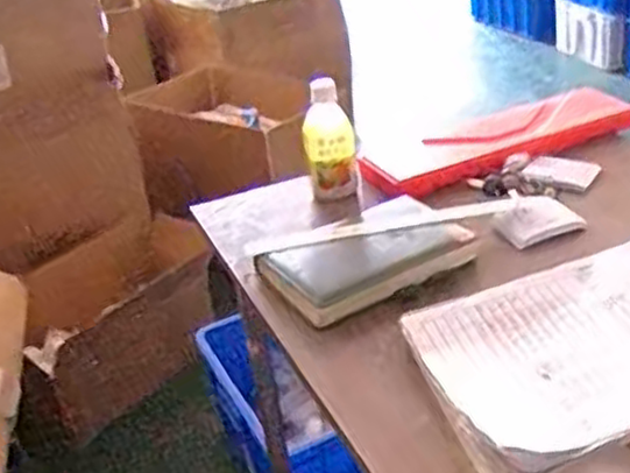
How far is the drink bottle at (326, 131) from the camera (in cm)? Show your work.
Endpoints: (315, 78), (342, 199)
True span ≈ 16.0 cm
Span in the image = √((342 - 315)² + (199 - 78)²) = 124 px
Focal length ≈ 820 px
Depth = focal length · true span / span in the image = 820 · 16.0 / 124 = 105.8 cm
